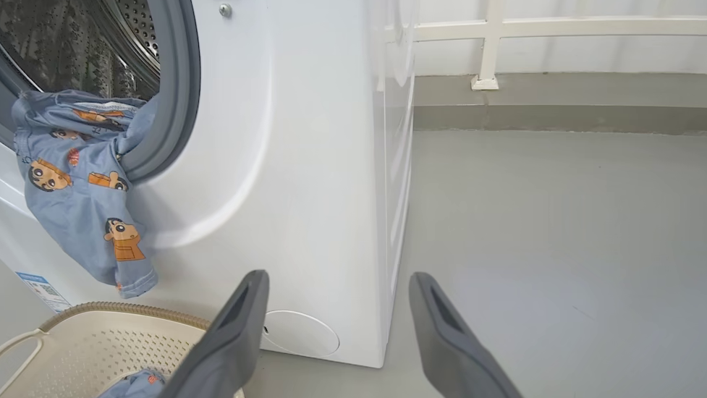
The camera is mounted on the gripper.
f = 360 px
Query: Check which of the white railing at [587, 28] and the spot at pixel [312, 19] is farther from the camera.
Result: the white railing at [587, 28]
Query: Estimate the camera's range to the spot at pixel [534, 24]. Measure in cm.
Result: 88.1 cm
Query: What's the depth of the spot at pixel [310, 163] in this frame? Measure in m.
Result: 0.272 m
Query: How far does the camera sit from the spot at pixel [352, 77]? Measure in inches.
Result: 8.9 in
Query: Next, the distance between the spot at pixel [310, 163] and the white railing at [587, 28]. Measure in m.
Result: 0.915 m
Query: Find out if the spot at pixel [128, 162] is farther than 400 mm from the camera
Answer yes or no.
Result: no
